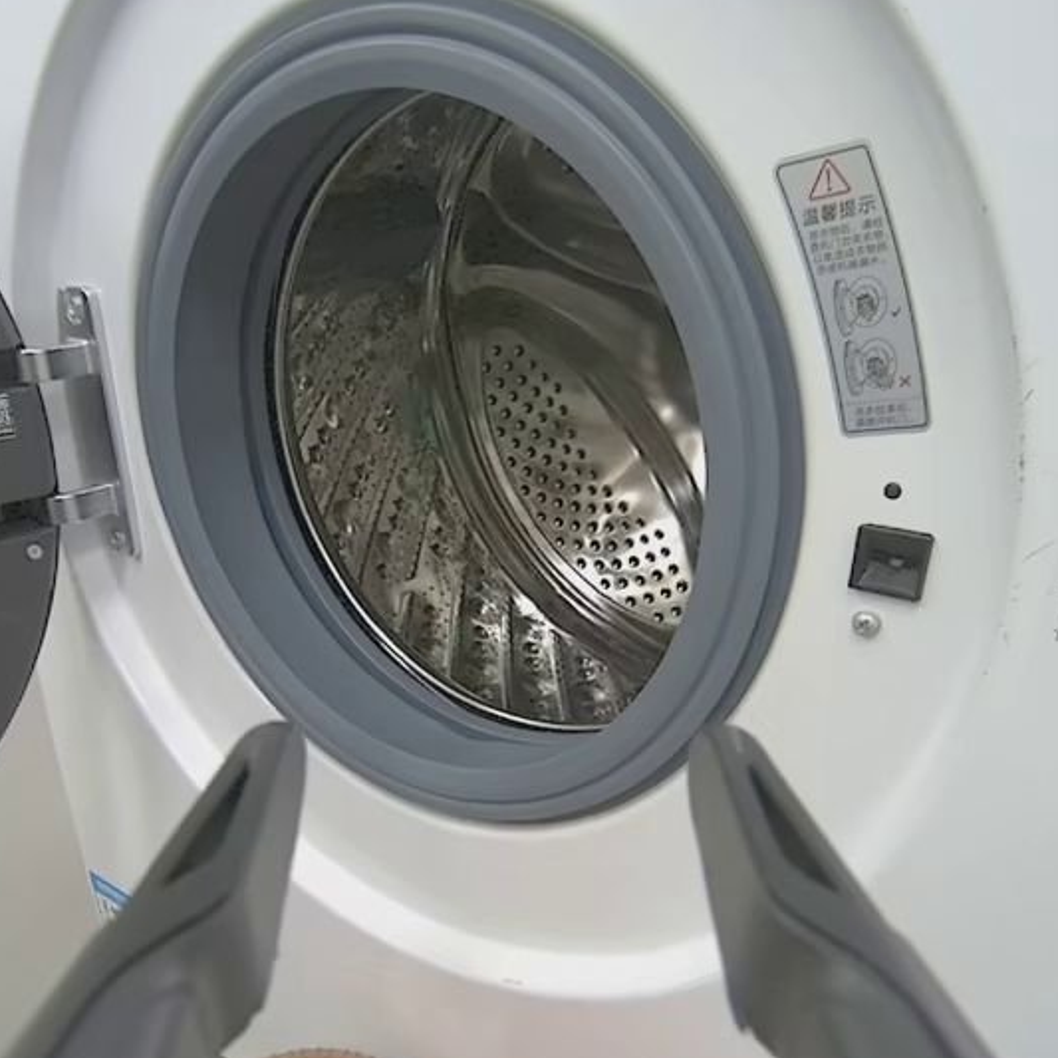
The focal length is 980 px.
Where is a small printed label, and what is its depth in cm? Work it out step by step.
Location: (832, 185)
Edges: (822, 154), (893, 429)
Apparent size = √((893 - 822)² + (429 - 154)²) = 284 px
Actual size ≈ 8.0 cm
Depth = focal length × actual size / apparent size = 980 × 8.0 / 284 = 27.6 cm
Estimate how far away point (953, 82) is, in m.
0.233
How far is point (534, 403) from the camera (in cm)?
75.5
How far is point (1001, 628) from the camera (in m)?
0.273
